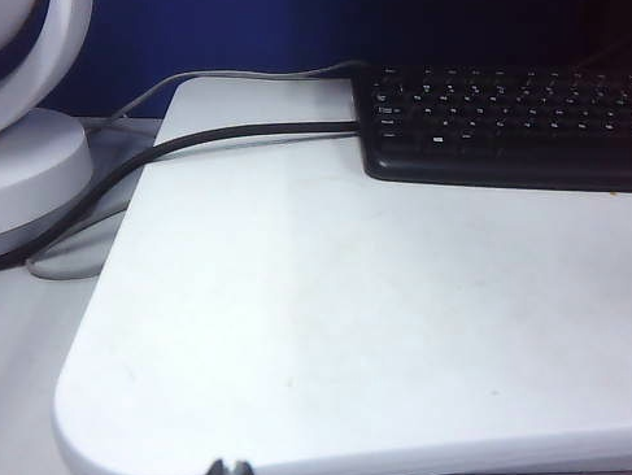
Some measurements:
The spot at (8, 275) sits 373 mm from the camera.
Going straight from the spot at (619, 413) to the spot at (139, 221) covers 251 mm.
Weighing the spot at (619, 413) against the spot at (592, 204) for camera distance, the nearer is the spot at (619, 413).
